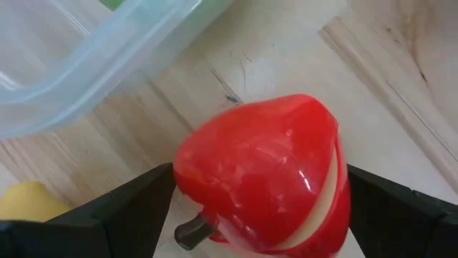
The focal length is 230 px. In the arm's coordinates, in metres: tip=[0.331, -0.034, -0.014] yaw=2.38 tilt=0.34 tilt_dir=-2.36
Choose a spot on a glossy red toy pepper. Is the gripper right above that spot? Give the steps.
Glossy red toy pepper: at (266, 174)
Spot straight below the gripper: (252, 170)
Gap right in the image ≈ 0.000 m
Gap up in the image ≈ 0.006 m
Image right, in the arm's axes = (cos(yaw), sin(yaw)) = (cos(2.38), sin(2.38)) = (-0.724, 0.690)
Image up, in the arm's axes = (-sin(yaw), cos(yaw)) = (-0.690, -0.724)
Move = gap right × image right + gap up × image up = 0.000 × (-0.724, 0.690) + 0.006 × (-0.690, -0.724) = (-0.004, -0.004) m
Goal = tip + move = (0.331, -0.034) + (-0.004, -0.004) = (0.327, -0.038) m
Length of the move = √((-0.004)² + (-0.004)²) = 0.006 m
Lined up (within 0.02 m)? 0.006 < 0.02, so yes
